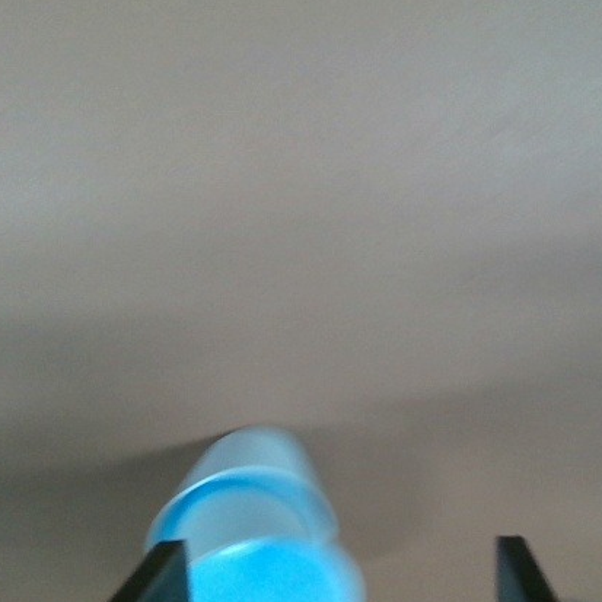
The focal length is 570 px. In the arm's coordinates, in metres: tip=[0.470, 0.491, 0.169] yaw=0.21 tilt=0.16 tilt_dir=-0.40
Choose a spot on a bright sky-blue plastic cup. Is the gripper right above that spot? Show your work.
Bright sky-blue plastic cup: pixel (277, 589)
Where the gripper would land: (324, 389)
Error right in the image ~ -0.023 m
Error up in the image ~ -0.036 m
Image right, in the arm's axes = (cos(yaw), sin(yaw)) = (cos(0.21), sin(0.21)) = (0.978, 0.208)
Image up, in the arm's axes = (-sin(yaw), cos(yaw)) = (-0.208, 0.978)
Move = error right * image right + error up * image up = -0.023 * (0.978, 0.208) + (-0.036) * (-0.208, 0.978) = (-0.015, -0.040) m
Goal = tip + move = (0.470, 0.491) + (-0.015, -0.040) = (0.455, 0.451) m
Distance to move = sqrt((-0.015)**2 + (-0.040)**2) = 0.043 m
Lined up (within 0.02 m)? 0.043 >= 0.02, so no
